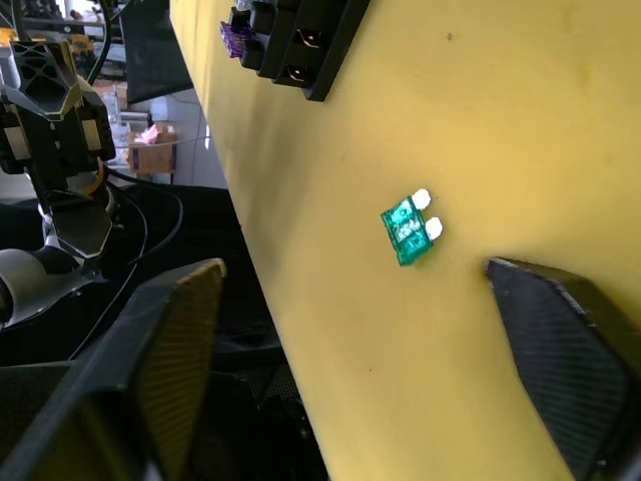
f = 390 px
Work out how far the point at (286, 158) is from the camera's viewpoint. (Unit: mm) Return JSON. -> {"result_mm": 209}
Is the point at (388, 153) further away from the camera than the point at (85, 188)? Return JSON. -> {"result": false}
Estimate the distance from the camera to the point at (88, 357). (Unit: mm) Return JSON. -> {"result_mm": 61}
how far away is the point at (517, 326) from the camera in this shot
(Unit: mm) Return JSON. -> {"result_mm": 83}
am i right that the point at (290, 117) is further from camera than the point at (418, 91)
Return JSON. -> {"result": true}
